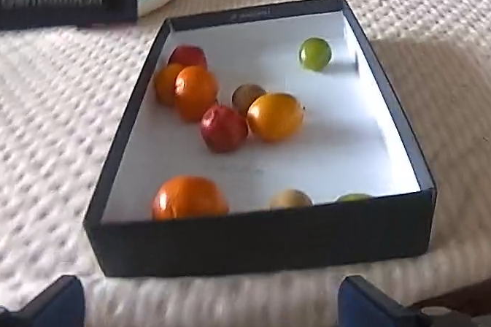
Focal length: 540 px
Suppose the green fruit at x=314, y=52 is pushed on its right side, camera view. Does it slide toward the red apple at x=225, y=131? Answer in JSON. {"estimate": "yes"}
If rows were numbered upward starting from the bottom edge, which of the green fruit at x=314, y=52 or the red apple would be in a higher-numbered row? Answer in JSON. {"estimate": "the green fruit"}
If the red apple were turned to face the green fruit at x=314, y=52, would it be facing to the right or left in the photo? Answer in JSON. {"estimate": "right"}
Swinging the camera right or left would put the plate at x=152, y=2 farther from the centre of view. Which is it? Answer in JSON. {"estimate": "right"}
